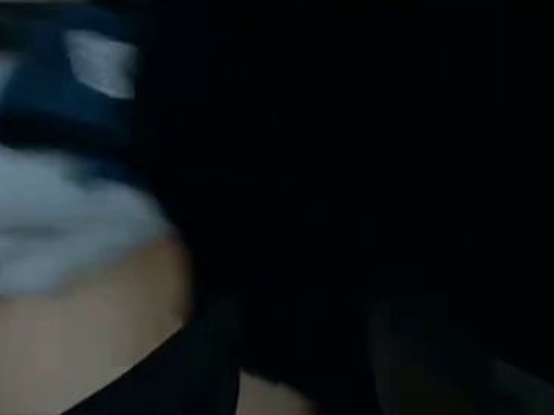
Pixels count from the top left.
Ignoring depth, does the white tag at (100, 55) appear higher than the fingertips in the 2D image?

Yes.

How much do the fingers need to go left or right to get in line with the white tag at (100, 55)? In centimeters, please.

Left by 13.5 centimetres.

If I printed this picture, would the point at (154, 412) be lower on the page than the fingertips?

Yes.

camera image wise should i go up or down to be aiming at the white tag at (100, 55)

Up.

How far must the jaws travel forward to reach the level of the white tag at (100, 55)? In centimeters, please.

31.3 centimetres.

